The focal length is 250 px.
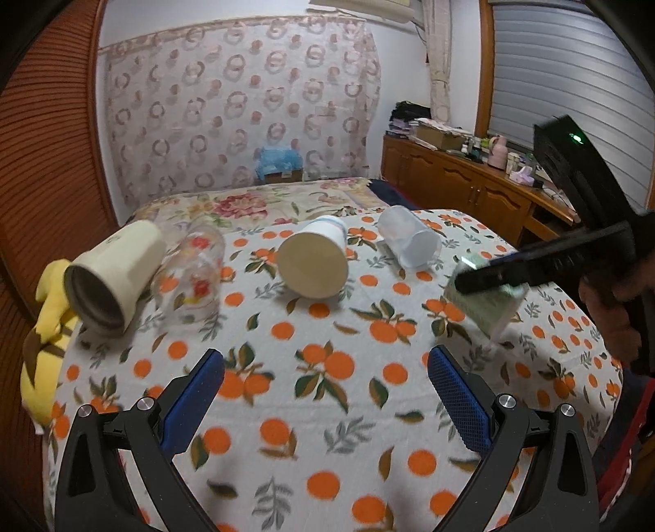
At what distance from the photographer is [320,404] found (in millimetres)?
166

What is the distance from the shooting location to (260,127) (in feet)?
5.62

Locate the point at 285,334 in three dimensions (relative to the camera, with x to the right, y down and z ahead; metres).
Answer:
(-0.037, 0.049, 0.217)

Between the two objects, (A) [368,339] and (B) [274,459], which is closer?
(B) [274,459]

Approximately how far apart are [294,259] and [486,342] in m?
0.21

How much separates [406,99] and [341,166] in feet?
3.17

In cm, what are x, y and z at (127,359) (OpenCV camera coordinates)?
(-18.8, 7.7, 17.3)

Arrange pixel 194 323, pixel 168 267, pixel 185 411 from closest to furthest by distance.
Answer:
pixel 185 411 < pixel 168 267 < pixel 194 323

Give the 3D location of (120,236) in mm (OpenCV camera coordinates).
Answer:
(-227, -46, 204)

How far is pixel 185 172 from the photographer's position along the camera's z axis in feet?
5.55

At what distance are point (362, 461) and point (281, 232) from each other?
12.14 inches

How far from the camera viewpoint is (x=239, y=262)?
298mm

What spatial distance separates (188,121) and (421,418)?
2180 mm

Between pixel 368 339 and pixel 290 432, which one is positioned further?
pixel 368 339

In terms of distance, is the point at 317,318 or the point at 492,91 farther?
the point at 492,91

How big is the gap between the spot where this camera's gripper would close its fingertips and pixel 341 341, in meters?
0.09

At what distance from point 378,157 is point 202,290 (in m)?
2.33

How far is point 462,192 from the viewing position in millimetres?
1390

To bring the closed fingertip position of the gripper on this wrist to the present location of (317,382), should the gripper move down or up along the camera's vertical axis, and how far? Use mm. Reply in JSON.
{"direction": "down", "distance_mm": 44}

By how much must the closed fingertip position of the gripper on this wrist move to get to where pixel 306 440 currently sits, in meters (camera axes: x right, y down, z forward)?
(-0.013, 0.074, 0.013)

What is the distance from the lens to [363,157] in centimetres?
207.1

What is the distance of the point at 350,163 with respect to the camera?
81.73 inches

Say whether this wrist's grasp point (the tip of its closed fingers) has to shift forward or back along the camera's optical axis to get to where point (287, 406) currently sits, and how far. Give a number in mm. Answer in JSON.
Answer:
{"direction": "forward", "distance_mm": 33}

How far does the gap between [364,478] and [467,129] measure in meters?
2.28

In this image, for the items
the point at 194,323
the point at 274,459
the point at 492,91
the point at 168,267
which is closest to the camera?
the point at 274,459

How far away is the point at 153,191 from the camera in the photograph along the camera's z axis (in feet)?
5.43

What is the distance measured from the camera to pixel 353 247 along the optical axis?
13.11 inches
